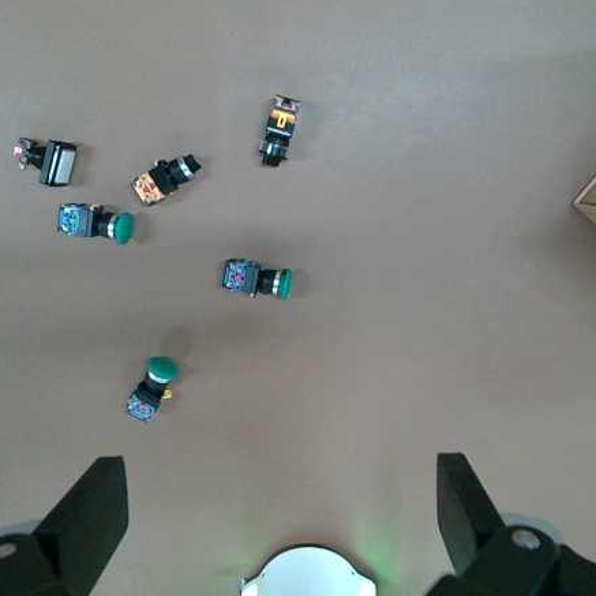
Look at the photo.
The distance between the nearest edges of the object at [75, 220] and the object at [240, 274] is 11.3 centimetres.
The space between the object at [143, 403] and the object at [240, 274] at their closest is 12.0 centimetres.
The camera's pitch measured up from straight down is 16 degrees.
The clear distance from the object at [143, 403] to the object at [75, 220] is 14.5 centimetres.
